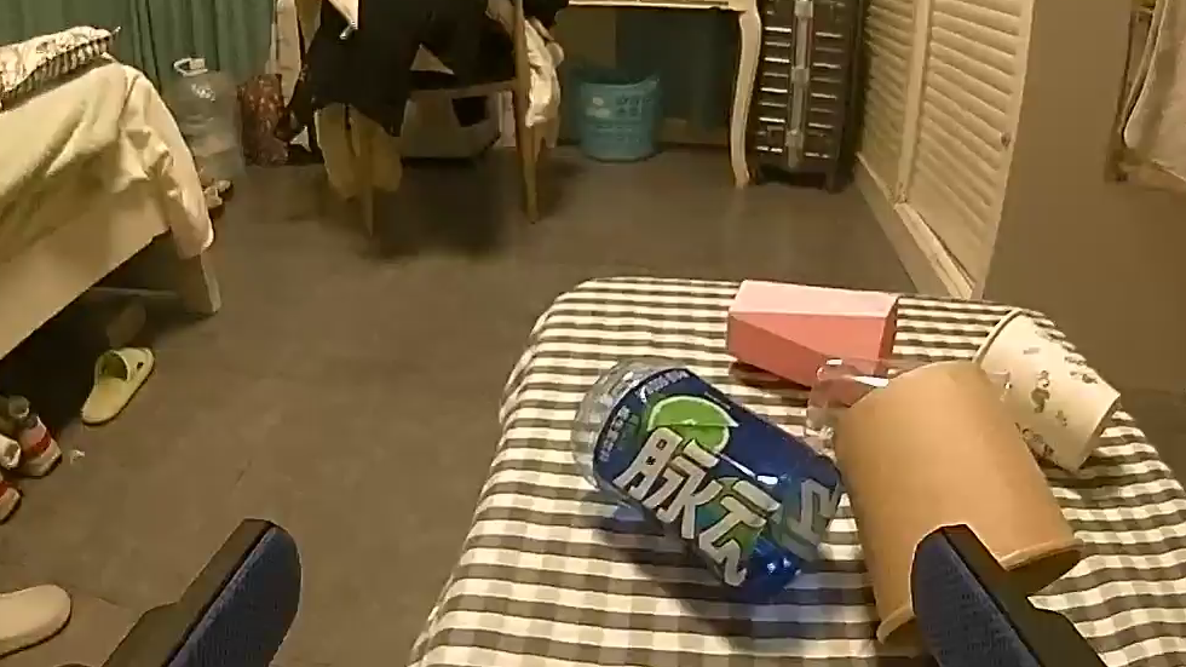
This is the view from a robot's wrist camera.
If the camera pans steadily, which direction, left or right, makes the brown paper cup at (953, 486) drop out of view soonest?
left
Does a push to the right in the image carry the blue drink bottle at (709, 476) toward or away from the white patterned paper cup at (1051, 391)?
toward
If the rule is 'grab the brown paper cup at (953, 486) unless it is closer to the camera than the white patterned paper cup at (1051, 391)', should the brown paper cup at (953, 486) be grabbed?
no
